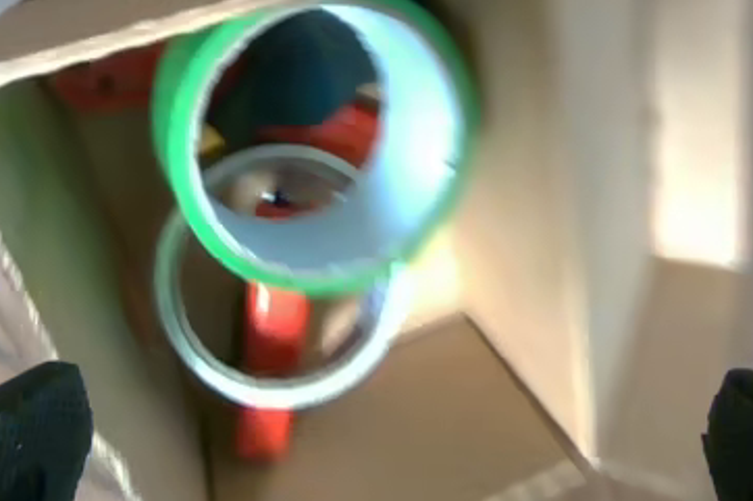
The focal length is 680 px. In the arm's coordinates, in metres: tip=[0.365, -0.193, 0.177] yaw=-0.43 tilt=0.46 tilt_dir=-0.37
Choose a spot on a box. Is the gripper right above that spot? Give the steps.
Box: pixel (548, 377)
Going straight down, the gripper lands at: (165, 62)
Error right in the picture ≈ 0.110 m
Error up in the picture ≈ -0.109 m
Picture right, in the arm's axes = (cos(yaw), sin(yaw)) = (cos(-0.43), sin(-0.43)) = (0.909, -0.417)
Picture up, in the arm's axes = (-sin(yaw), cos(yaw)) = (0.417, 0.909)
Move = error right × picture right + error up × picture up = 0.110 × (0.909, -0.417) + (-0.109) × (0.417, 0.909) = (0.055, -0.145) m
Target = tip + move = (0.365, -0.193) + (0.055, -0.145) = (0.420, -0.338) m
Length of the move = √(0.055² + (-0.145)²) = 0.155 m
Lined up (within 0.02 m)? 0.155 ≥ 0.02, so no
